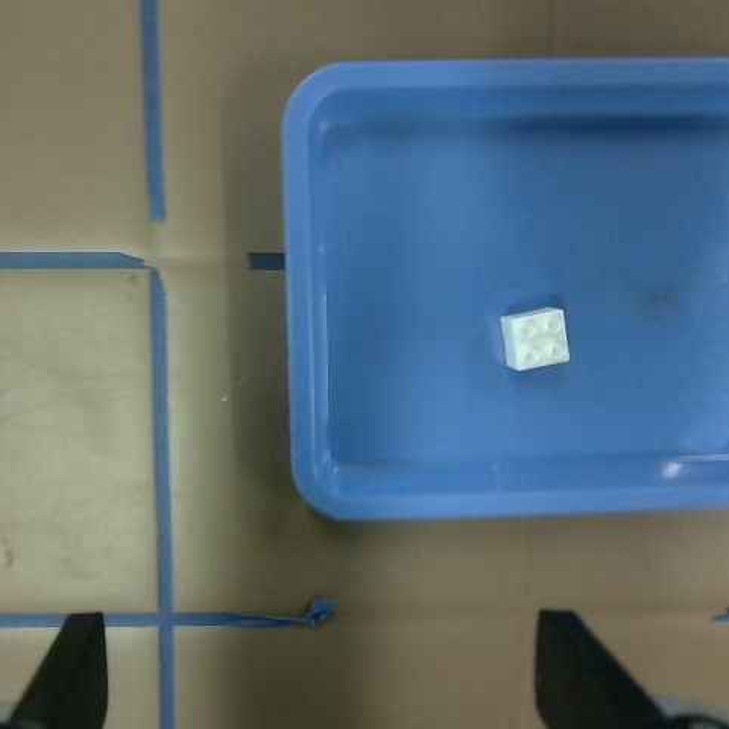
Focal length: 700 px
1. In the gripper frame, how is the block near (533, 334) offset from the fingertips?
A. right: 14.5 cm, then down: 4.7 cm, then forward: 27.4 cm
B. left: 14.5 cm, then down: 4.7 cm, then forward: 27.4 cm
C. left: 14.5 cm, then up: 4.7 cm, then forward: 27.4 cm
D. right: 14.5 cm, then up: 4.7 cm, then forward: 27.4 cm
D
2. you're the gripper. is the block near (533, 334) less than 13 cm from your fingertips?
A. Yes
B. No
B
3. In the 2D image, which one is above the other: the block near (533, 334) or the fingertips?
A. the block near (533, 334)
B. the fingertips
A
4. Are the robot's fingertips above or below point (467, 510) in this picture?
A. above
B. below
B
